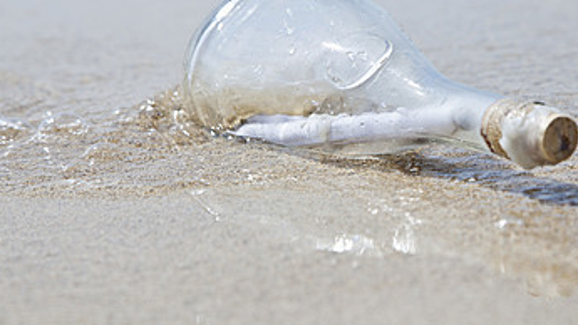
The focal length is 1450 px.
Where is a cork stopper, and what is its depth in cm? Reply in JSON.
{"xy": [528, 133], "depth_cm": 60.4}
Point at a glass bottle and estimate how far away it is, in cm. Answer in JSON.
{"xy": [347, 82], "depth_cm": 68.1}
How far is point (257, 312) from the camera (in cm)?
57.2
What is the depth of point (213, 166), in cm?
71.5
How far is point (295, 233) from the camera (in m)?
0.633
